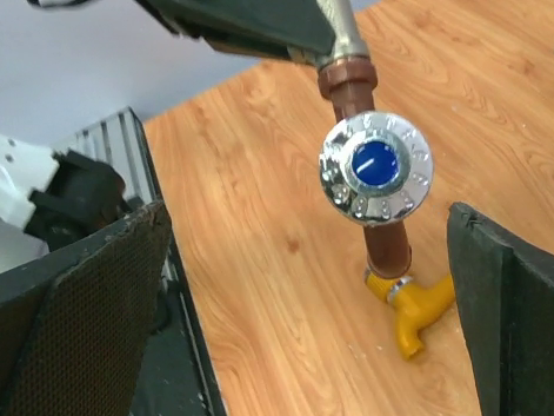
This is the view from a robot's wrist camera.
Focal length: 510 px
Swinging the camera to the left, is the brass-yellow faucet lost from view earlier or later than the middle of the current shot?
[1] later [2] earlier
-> 2
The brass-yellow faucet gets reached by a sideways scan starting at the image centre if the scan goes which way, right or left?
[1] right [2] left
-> 1
